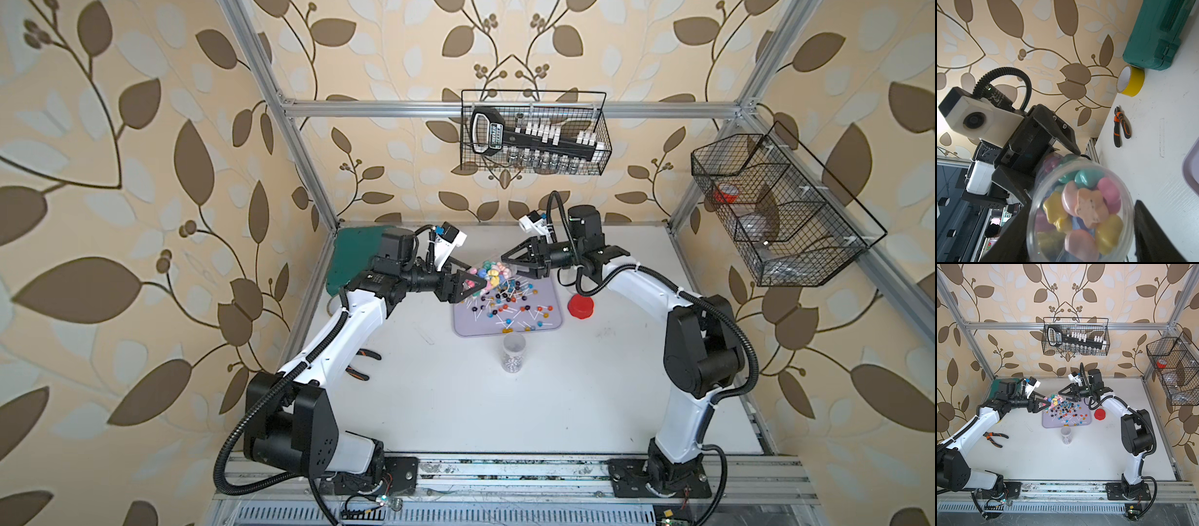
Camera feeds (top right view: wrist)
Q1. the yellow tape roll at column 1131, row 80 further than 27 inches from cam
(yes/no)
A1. No.

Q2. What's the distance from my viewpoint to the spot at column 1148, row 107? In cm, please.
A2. 40.0 centimeters.

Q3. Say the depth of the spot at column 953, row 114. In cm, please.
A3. 16.4 centimeters.

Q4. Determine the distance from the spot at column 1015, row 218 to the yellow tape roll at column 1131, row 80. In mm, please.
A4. 460 millimeters.

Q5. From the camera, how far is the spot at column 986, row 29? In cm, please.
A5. 54.0 centimeters.

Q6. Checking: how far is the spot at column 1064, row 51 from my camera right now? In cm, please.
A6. 58.1 centimeters.

